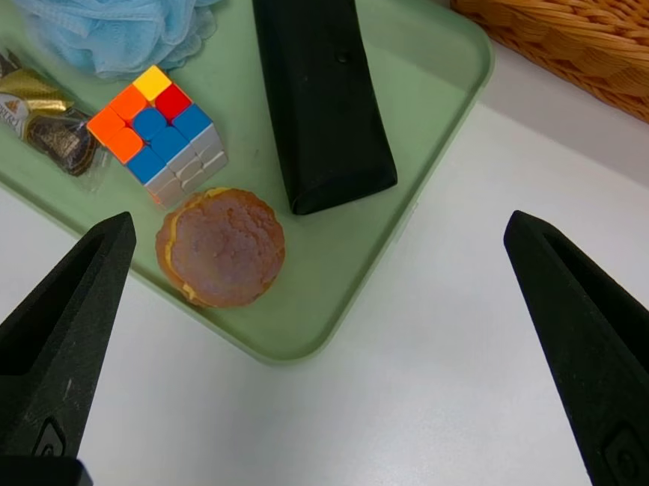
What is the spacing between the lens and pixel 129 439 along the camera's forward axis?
0.295 meters

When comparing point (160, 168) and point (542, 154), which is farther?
point (542, 154)

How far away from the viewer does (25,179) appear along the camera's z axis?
0.326 m

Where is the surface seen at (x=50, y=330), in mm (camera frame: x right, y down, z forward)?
(-48, 15, 81)

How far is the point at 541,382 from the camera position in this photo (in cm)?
30.9

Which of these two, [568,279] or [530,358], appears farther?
[530,358]

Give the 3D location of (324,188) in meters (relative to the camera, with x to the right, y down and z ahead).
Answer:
(-0.001, -0.033, 0.297)

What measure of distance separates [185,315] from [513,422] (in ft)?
0.702

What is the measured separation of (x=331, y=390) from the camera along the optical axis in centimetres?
30.4

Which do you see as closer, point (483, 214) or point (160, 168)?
point (160, 168)

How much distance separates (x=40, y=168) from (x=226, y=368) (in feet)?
0.641

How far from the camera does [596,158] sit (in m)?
0.341

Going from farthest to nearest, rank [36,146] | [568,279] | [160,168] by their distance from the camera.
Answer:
[36,146], [160,168], [568,279]

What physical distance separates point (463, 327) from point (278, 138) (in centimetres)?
16.8

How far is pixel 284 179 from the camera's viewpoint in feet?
1.007

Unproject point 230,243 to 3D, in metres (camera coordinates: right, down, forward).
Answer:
(-0.052, 0.000, 0.262)

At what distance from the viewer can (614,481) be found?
79 mm

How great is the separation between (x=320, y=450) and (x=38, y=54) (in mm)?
347

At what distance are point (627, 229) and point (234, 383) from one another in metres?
0.271

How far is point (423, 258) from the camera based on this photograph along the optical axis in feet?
1.062

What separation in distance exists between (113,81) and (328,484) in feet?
1.023

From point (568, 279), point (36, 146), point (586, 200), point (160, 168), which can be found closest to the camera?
point (568, 279)

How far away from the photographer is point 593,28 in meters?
0.264
